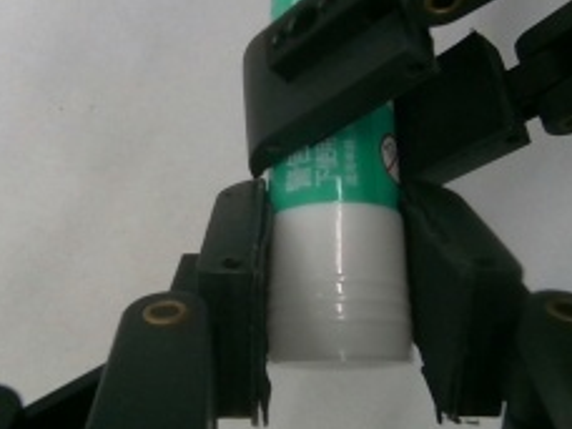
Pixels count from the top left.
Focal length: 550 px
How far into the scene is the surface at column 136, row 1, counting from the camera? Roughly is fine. Approx. 0.17 metres
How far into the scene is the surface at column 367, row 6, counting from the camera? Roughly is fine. Approx. 0.07 metres
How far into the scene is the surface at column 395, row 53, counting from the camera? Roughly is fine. Approx. 0.07 metres
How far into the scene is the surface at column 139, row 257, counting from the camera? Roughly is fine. Approx. 0.16 metres
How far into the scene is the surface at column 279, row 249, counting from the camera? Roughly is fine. Approx. 0.08 metres
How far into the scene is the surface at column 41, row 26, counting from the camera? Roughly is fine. Approx. 0.17 metres
